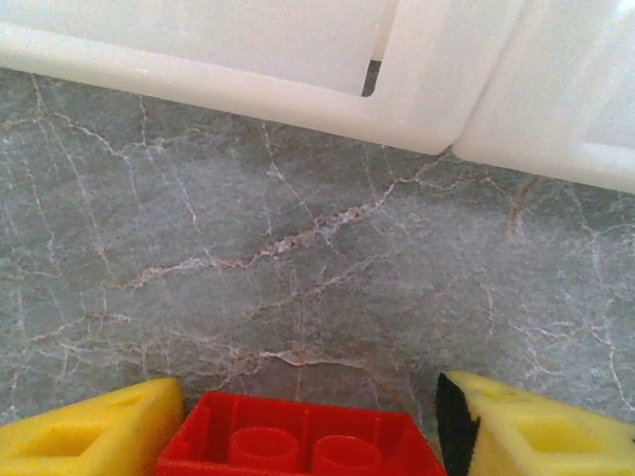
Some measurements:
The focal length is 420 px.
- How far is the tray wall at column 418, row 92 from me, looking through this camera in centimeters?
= 5.9
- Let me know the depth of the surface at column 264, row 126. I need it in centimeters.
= 9.6
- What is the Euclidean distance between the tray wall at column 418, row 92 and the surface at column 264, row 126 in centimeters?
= 4.6
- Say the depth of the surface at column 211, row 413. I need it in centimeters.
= 8.4
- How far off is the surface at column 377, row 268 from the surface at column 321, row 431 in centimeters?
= 3.7
